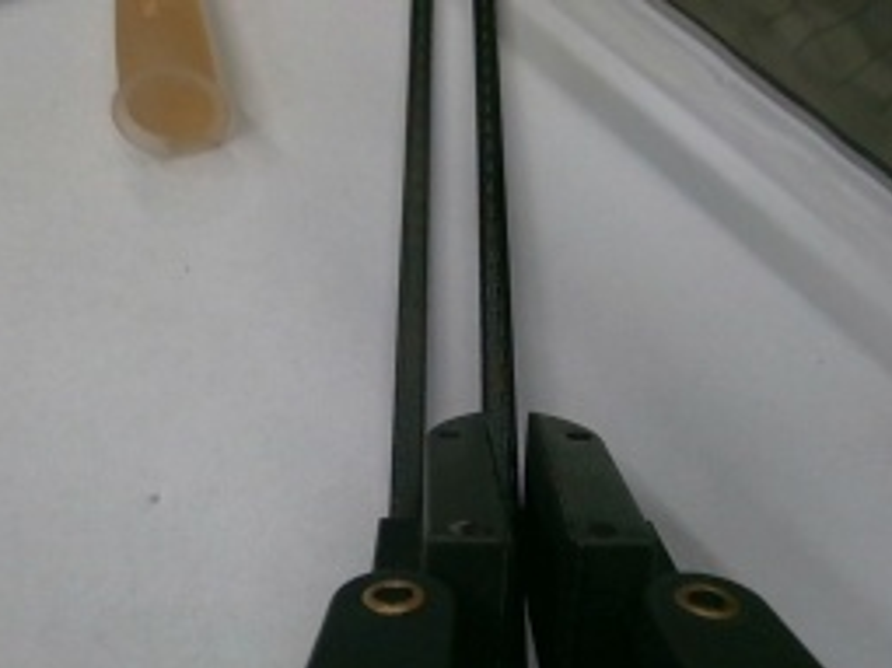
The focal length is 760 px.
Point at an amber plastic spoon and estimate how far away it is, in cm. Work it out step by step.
Pixel: (166, 82)
Endpoints: (117, 78), (222, 78)
Apparent span = 222 − 117 = 105 px
Real span ≈ 1.9 cm
Depth = focal length × real span ÷ apparent span = 760 × 1.9 ÷ 105 = 13.8 cm
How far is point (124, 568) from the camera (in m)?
0.12
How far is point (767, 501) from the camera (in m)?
0.12
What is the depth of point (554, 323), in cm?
13.3
